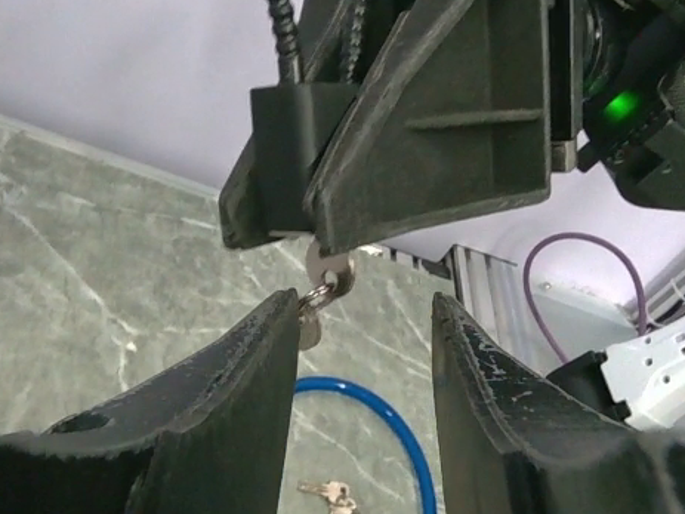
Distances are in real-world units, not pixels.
Between point (144, 206) and point (472, 376), the distance is 0.58 meters.
Of point (545, 314) and point (17, 279), the one farther from the camera is point (545, 314).
In this image, the depth of point (144, 206) is roughly 0.63 meters.
Point (545, 314) and point (330, 454) are 0.37 meters apart.
The vector from point (194, 419) to point (17, 279) has a length of 0.50 meters.
The scene depth at point (330, 454) is 0.53 meters.
The image puts point (472, 376) at a depth of 0.09 meters.
